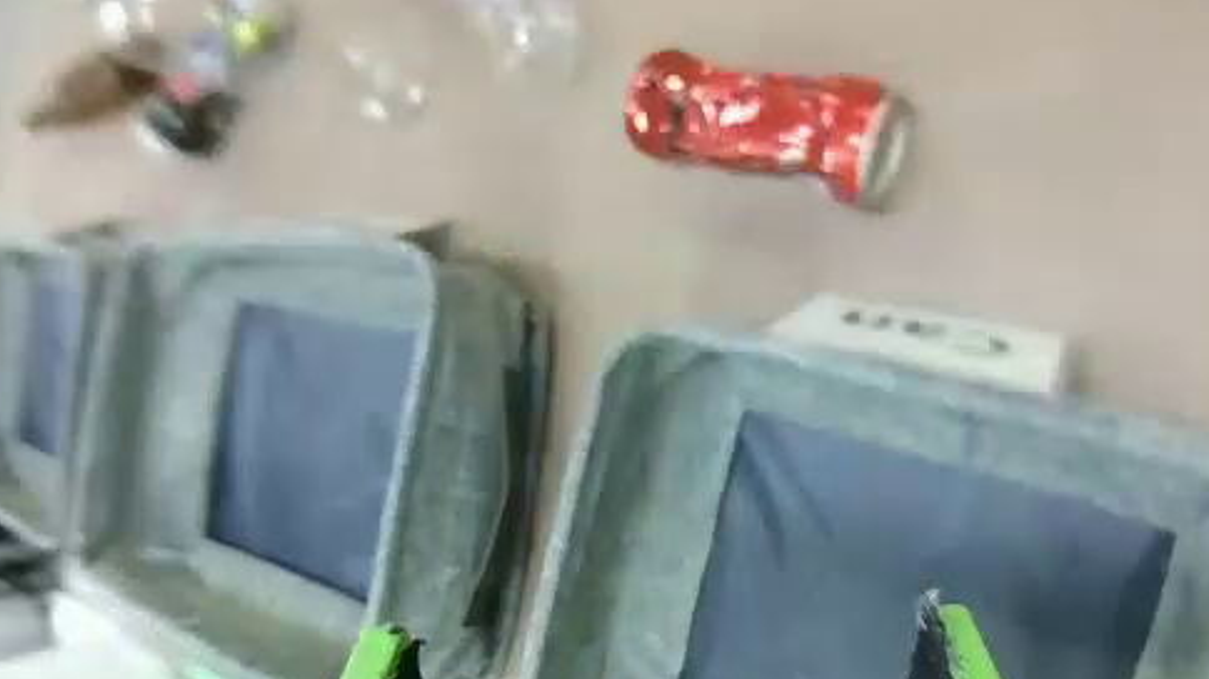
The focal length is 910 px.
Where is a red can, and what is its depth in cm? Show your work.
Position in the image: (765, 118)
Opposite edges: (628, 85), (904, 153)
Apparent size = √((904 - 628)² + (153 - 85)²) = 284 px
Actual size ≈ 12.7 cm
Depth = focal length · actual size / apparent size = 910 · 12.7 / 284 = 40.7 cm
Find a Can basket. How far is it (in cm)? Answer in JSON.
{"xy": [593, 590], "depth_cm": 41.2}
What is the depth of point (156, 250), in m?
0.509
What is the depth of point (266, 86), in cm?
56.3
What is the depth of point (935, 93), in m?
0.377
